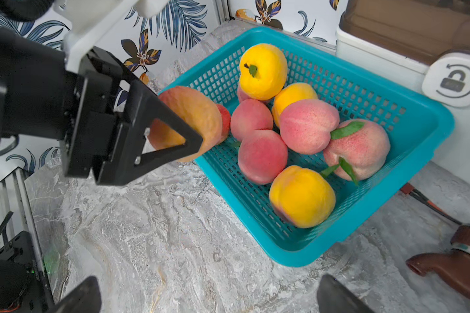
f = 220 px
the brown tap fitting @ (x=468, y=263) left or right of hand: Right
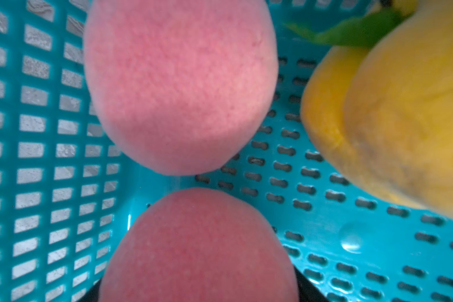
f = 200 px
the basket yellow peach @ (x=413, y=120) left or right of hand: Right
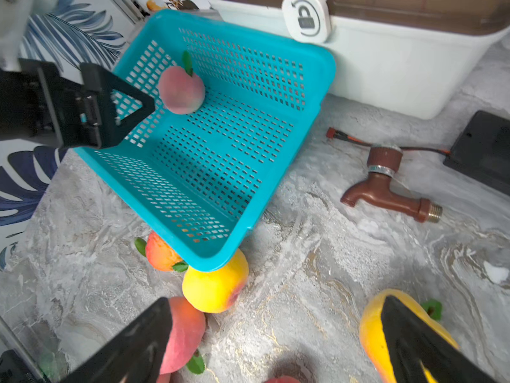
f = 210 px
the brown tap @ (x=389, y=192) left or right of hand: Right
